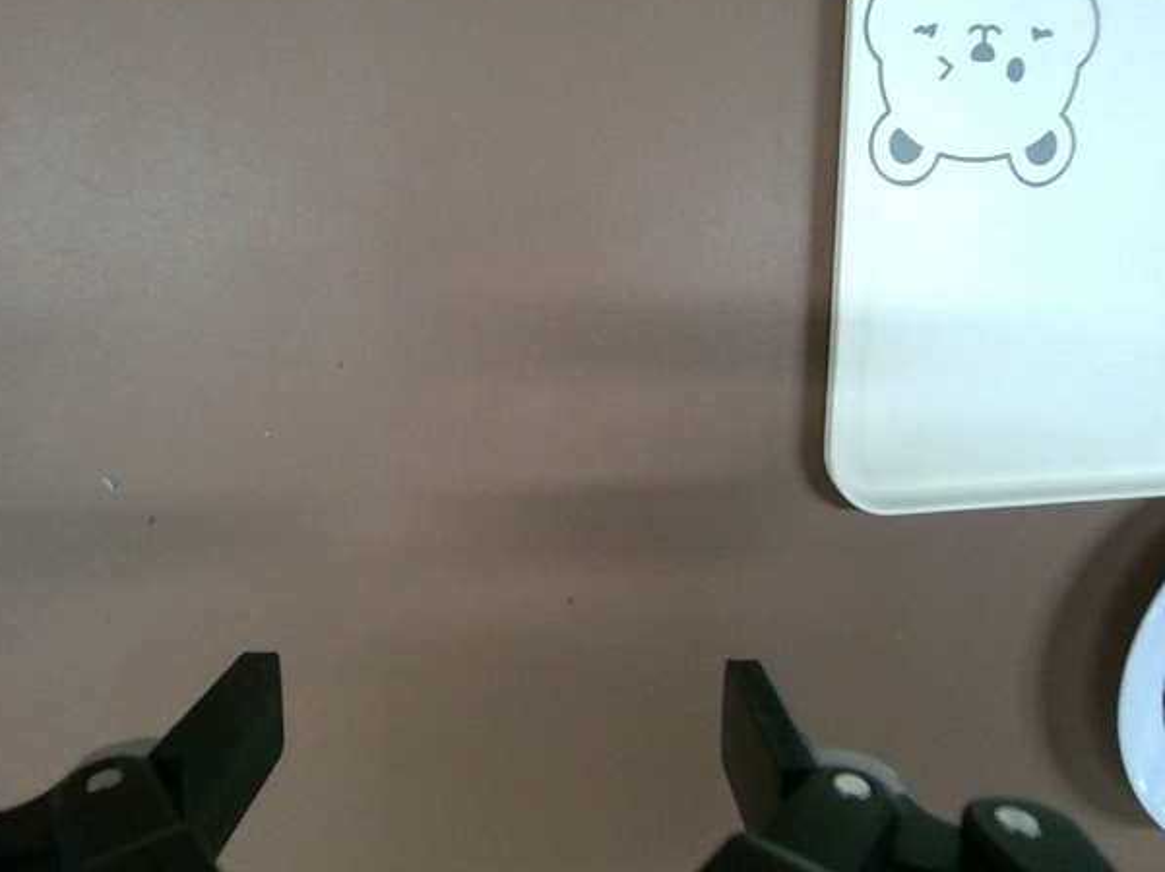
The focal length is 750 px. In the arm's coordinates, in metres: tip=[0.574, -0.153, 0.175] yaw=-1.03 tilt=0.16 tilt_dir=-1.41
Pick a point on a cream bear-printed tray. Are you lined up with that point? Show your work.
Cream bear-printed tray: at (999, 349)
Going straight down, the gripper lands at: (468, 496)
Error right in the image ≈ 0.260 m
Error up in the image ≈ 0.061 m
Image right, in the arm's axes = (cos(yaw), sin(yaw)) = (cos(-1.03), sin(-1.03)) = (0.515, -0.857)
Image up, in the arm's axes = (-sin(yaw), cos(yaw)) = (0.857, 0.515)
Move = error right · image right + error up · image up = 0.260 · (0.515, -0.857) + 0.061 · (0.857, 0.515) = (0.186, -0.191) m
Target = tip + move = (0.574, -0.153) + (0.186, -0.191) = (0.760, -0.344) m
Length of the move = √(0.186² + (-0.191)²) = 0.267 m
Lined up (within 0.02 m)? 0.267 ≥ 0.02, so no
